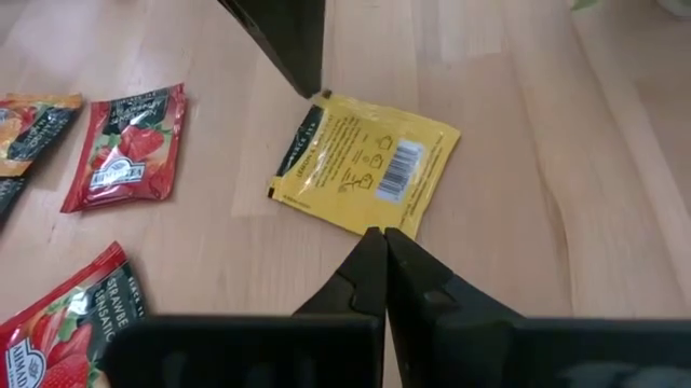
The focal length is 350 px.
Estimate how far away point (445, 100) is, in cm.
17.4
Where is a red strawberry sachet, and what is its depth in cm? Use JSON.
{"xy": [125, 168], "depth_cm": 19.1}
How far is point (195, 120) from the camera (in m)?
0.205
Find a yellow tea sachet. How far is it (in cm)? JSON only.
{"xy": [358, 174], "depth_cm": 16.1}
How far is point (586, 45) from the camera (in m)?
0.171
